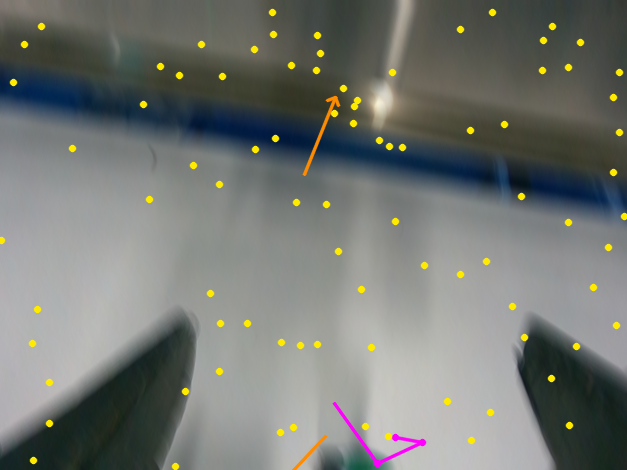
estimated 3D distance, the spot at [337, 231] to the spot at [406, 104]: 0.11 meters.
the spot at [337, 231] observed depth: 0.30 meters.
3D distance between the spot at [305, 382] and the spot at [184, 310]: 0.09 meters.
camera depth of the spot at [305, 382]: 0.24 meters.
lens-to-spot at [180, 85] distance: 0.24 meters.
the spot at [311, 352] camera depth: 0.25 meters.
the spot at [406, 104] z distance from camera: 0.23 meters.
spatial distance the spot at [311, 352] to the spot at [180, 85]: 0.19 meters.
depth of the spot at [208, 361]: 0.24 meters.
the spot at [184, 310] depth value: 0.26 meters.
